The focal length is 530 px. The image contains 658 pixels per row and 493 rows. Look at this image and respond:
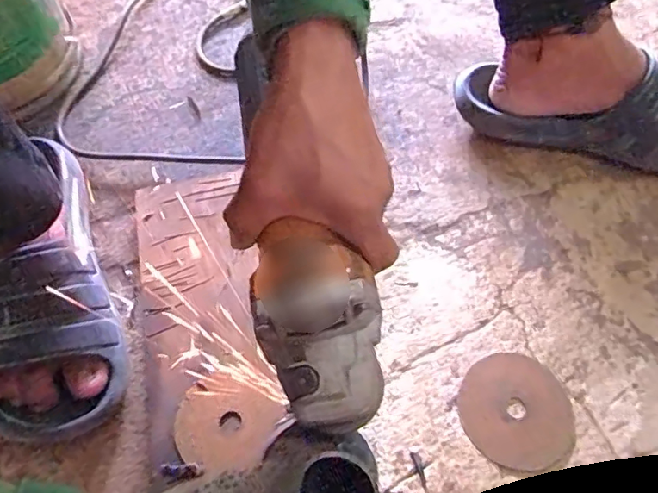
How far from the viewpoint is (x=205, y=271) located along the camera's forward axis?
0.443 metres

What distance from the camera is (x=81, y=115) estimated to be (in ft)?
1.806

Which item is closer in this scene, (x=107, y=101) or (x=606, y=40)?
(x=606, y=40)

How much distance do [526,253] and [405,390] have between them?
0.570ft

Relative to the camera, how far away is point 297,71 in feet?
0.897

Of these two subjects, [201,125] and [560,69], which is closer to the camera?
[560,69]

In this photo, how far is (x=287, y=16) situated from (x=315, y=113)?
51 mm

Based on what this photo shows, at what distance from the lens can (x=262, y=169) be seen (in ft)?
0.934

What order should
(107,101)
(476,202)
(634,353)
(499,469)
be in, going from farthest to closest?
(107,101) → (476,202) → (634,353) → (499,469)

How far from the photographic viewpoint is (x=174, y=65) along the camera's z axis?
0.584 meters

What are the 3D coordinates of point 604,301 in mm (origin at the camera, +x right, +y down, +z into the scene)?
(238, 47, 454)

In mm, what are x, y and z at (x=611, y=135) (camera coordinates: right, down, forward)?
(272, -106, 505)

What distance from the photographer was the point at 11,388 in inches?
15.05

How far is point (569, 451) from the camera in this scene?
15.42 inches

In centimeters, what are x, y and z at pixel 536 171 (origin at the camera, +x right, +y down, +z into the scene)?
(20.8, -7.5, 52.6)

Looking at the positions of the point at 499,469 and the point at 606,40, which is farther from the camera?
the point at 606,40

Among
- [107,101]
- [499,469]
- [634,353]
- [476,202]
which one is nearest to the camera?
[499,469]

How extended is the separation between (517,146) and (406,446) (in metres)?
0.321

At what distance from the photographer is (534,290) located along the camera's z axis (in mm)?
458

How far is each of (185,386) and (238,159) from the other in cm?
22.8

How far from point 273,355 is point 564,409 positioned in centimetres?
24.8

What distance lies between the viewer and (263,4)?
278 millimetres

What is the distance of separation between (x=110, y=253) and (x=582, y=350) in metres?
0.413
